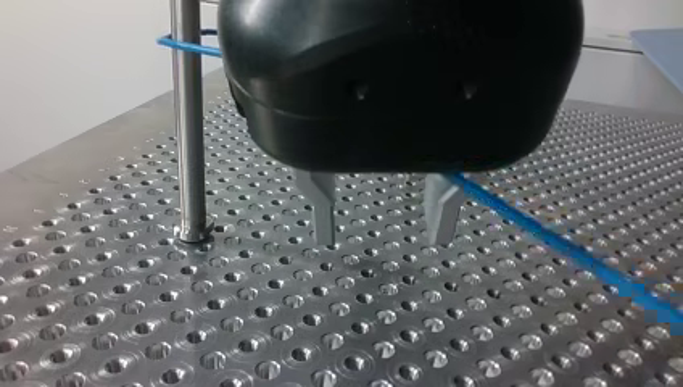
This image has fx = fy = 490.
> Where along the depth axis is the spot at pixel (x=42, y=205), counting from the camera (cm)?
Approx. 26.0 cm.
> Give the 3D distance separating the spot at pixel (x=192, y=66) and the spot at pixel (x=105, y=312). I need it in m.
Approx. 0.106 m.
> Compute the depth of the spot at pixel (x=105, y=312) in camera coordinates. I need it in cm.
Approx. 19.2 cm.
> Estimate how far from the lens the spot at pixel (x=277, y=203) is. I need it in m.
Approx. 0.295 m.
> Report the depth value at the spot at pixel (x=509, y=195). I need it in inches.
Approx. 13.4 in.
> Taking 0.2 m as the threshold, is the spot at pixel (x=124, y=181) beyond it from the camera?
Yes.
